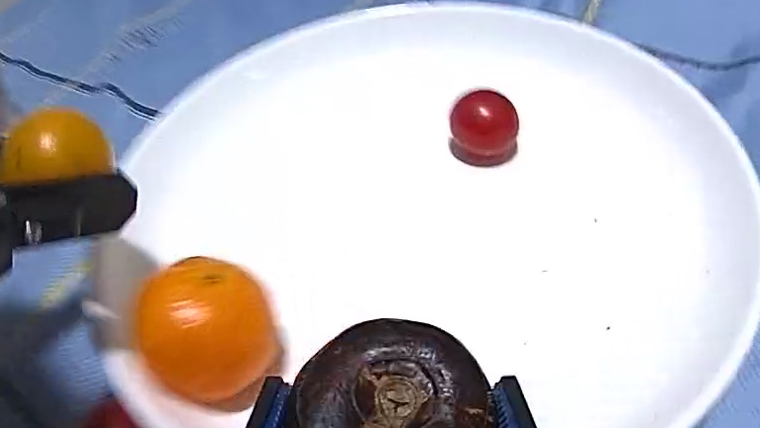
- nearest pick (the red tomato located at (486,126), the dark fruit located at (387,424)): The dark fruit.
- the red tomato located at (486,126) width (real): 28mm.
- the orange located at (205,326) distance to camera: 172mm.
- line length the orange located at (205,326) to the red tomato located at (486,126): 140mm.
